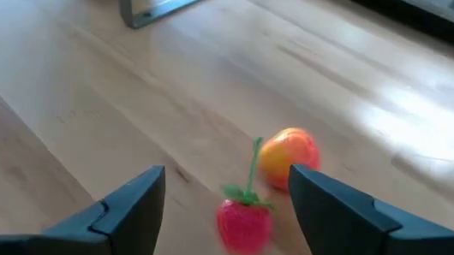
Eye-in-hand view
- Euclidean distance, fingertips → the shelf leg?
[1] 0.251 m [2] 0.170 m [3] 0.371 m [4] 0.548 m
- 2
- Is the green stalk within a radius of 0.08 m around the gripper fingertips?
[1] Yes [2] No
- 1
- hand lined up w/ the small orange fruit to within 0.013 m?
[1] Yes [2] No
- 2
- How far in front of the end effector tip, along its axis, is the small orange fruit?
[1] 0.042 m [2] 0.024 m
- 2
